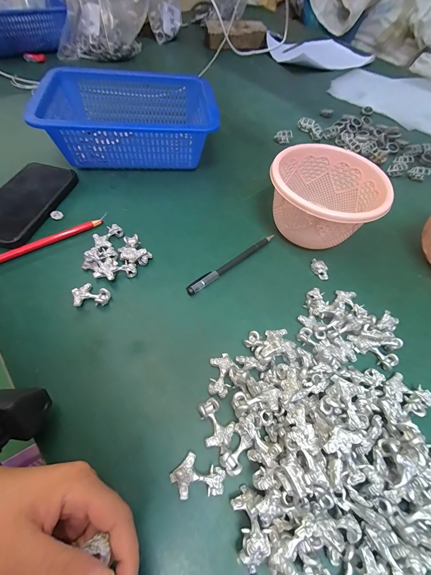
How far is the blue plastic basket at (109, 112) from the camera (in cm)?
42.8
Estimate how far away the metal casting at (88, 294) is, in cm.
29.1
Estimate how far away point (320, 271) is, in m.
0.337
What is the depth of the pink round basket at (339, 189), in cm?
35.9
